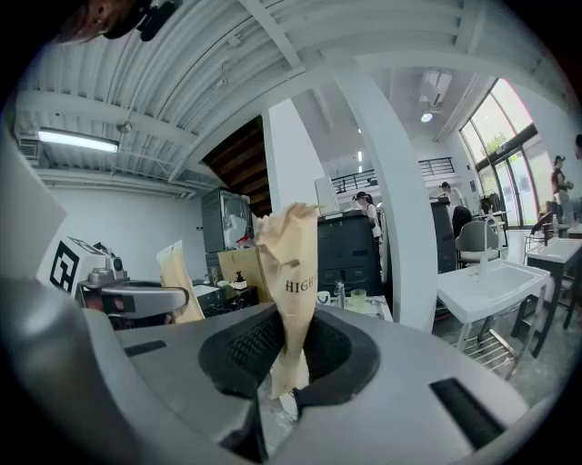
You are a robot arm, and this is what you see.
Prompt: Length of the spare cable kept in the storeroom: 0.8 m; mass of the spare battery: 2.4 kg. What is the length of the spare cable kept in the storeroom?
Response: The spare cable is 0.8 m long.

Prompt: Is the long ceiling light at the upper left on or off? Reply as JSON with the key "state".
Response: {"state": "on"}

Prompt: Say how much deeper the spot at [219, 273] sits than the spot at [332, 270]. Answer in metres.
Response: roughly 0.17 m

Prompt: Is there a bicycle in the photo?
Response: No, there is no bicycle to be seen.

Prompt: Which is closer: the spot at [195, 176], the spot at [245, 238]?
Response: the spot at [245, 238]

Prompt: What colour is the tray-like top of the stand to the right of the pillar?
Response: It is white.

